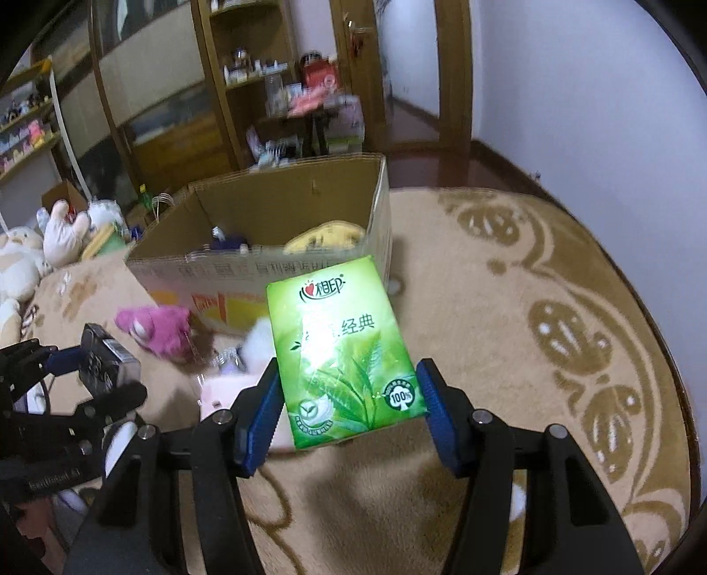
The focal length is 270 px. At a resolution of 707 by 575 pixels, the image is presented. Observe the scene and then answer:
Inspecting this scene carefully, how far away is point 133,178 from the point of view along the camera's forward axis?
1.112 m

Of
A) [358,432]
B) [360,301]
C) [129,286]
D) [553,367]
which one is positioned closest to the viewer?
[358,432]

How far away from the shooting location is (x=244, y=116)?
110.7 centimetres

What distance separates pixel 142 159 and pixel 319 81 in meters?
1.148

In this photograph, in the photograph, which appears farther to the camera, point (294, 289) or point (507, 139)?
point (507, 139)

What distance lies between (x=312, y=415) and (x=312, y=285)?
2.10 inches

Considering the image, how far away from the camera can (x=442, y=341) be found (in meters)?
0.222

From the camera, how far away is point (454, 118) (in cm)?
157.7

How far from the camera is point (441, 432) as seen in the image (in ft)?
0.253

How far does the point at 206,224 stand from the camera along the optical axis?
320mm

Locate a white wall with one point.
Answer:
(575, 89)

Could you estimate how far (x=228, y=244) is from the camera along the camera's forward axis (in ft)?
1.010

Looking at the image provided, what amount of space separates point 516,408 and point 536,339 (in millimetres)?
72

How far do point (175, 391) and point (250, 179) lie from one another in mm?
241

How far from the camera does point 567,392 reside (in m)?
0.167

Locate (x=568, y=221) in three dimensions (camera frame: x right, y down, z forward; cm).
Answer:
(38.3, -12.8, 35.8)

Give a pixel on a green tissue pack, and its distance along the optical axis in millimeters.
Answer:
[345, 354], 102 millimeters

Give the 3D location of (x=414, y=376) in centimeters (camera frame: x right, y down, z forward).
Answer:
(2.3, 3.1, 9.8)

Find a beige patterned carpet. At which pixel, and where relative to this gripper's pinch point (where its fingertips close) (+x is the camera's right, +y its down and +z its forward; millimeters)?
(530,310), offset (175, -20, 99)

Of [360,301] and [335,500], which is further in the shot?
[335,500]
